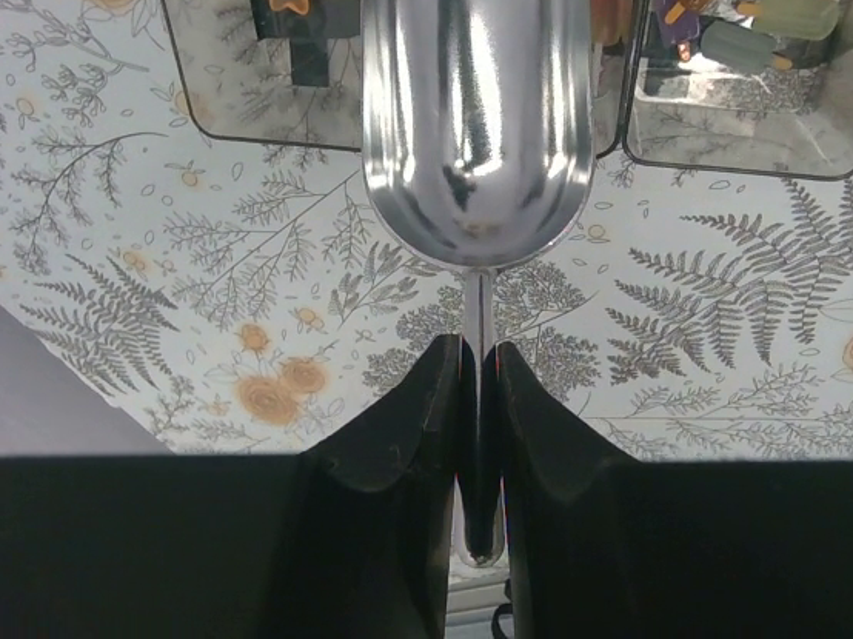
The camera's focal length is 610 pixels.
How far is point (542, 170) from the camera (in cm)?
13.0
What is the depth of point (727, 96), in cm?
24.3
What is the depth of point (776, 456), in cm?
35.2
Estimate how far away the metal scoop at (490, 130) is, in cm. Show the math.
Real size ≈ 4.9 cm
Edge pixels: (364, 130), (588, 130)
Apparent size = 588 − 364 = 224 px
Depth = focal length × real size / apparent size = 610 × 4.9 / 224 = 13.3 cm
